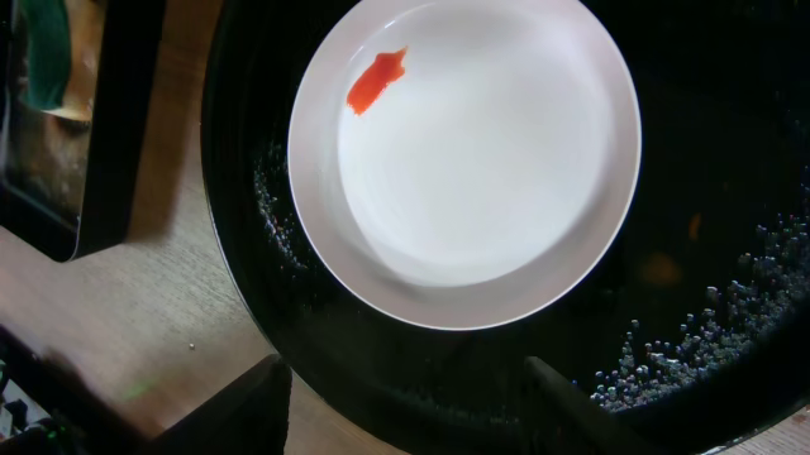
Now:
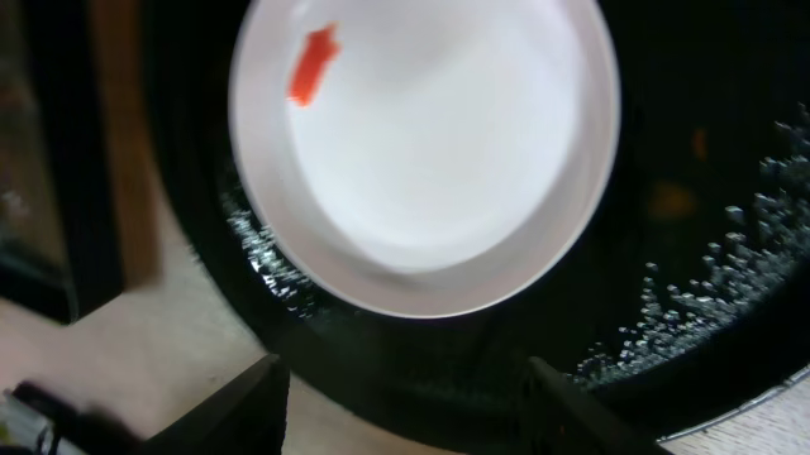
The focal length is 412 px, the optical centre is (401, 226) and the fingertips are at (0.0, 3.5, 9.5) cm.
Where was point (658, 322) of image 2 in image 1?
[630, 373]
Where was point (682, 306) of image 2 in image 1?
[653, 363]
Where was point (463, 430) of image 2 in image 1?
[435, 441]
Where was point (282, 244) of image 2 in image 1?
[305, 236]
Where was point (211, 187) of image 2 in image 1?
[248, 166]
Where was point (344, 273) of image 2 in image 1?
[358, 273]
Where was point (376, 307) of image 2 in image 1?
[382, 310]
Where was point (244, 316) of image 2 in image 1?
[247, 295]
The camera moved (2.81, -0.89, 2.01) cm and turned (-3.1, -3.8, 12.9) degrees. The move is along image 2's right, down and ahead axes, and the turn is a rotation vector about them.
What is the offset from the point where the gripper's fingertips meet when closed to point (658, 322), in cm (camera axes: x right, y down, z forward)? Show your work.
In image 1: (630, 373)
Lens distortion: small
Without the rotation = (630, 373) rotated by (3.1, 3.8, -12.9) degrees = (689, 295)
Shift in x = 689 - 658 = 31 px
Pixels from centre = 689 - 401 = 288 px
Depth = (focal length * move right - pixels from centre * move ahead) / shift = (412 * 2.81 - 288 * 2.01) / 31 = (1157.72 - 578.88) / 31 = 578.84 / 31 = 18.7 cm
Right of the camera ~ 11.8 cm
Down from the camera ~ 4.5 cm
From the fingertips = (right, down, depth) - fingertips = (11.8, 4.5, 18.7) - (0.0, 3.5, 9.5) = (11.8, 1.0, 9.2) cm
Would closing now pinch that exact spot? no
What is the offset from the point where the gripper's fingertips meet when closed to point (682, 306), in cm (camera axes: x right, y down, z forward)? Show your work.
In image 1: (653, 363)
Lens distortion: small
Without the rotation = (653, 363) rotated by (3.1, 3.8, -12.9) degrees = (711, 280)
Shift in x = 711 - 682 = 29 px
Pixels from centre = 711 - 401 = 310 px
Depth = (focal length * move right - pixels from centre * move ahead) / shift = (412 * 2.81 - 310 * 2.01) / 29 = (1157.72 - 623.1) / 29 = 534.62 / 29 = 18.4 cm
Right of the camera ~ 12.7 cm
Down from the camera ~ 3.7 cm
From the fingertips = (right, down, depth) - fingertips = (12.7, 3.7, 18.4) - (0.0, 3.5, 9.5) = (12.7, 0.2, 8.9) cm
Would closing now pinch that exact spot? no
